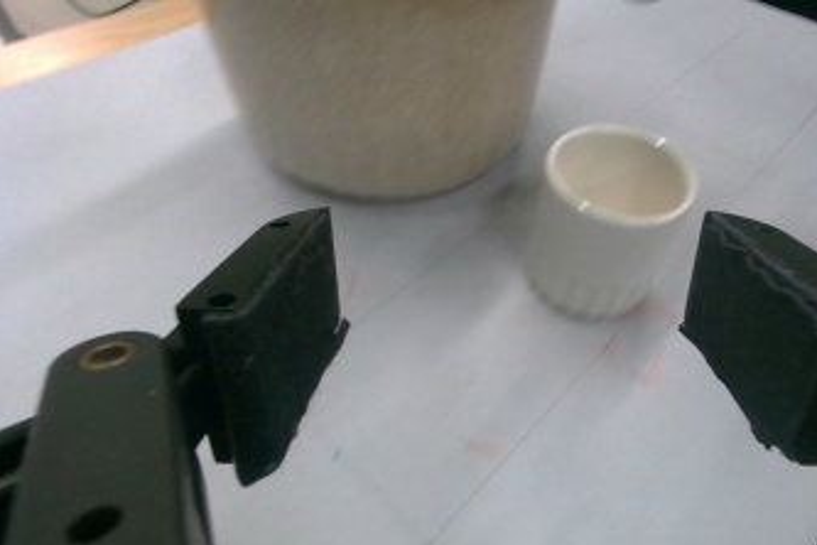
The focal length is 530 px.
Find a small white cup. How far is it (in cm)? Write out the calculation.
Location: (617, 195)
Endpoints: (591, 315), (630, 127)
Apparent size = sqrt((630 - 591)^2 + (315 - 127)^2) = 192 px
Actual size ≈ 8.7 cm
Distance = focal length * actual size / apparent size = 530 * 8.7 / 192 = 24.0 cm
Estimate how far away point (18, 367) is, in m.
0.220
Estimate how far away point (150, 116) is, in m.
0.329
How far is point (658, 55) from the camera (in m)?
0.426
